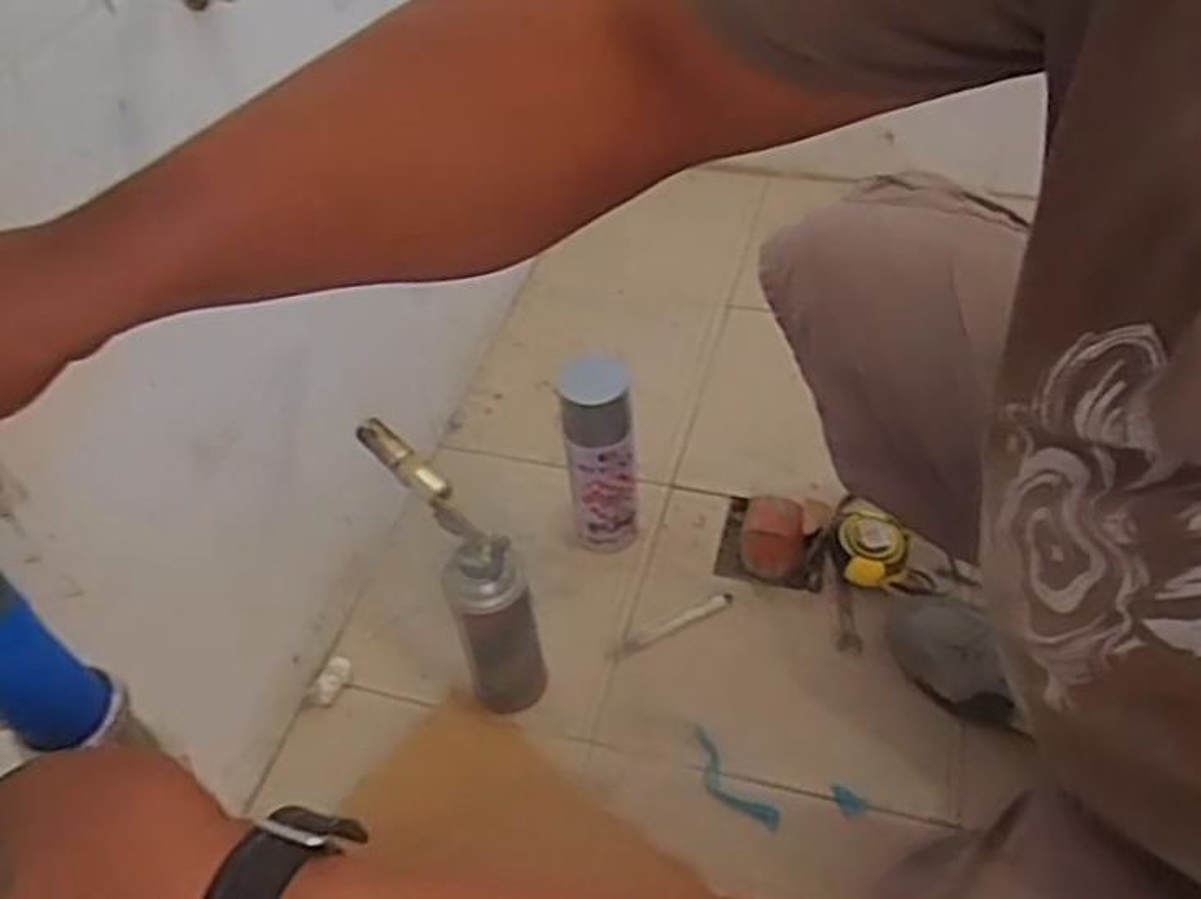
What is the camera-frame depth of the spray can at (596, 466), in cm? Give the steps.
Edge pixels: (589, 354), (617, 550)
True size parallel to the image plane ≈ 18.6 cm
Size in pixels = sqrt((617 - 589)^2 + (550 - 354)^2) = 198 px
Focal length ≈ 1010 px
Depth = focal length * true size / size in pixels = 1010 * 18.6 / 198 = 94.9 cm
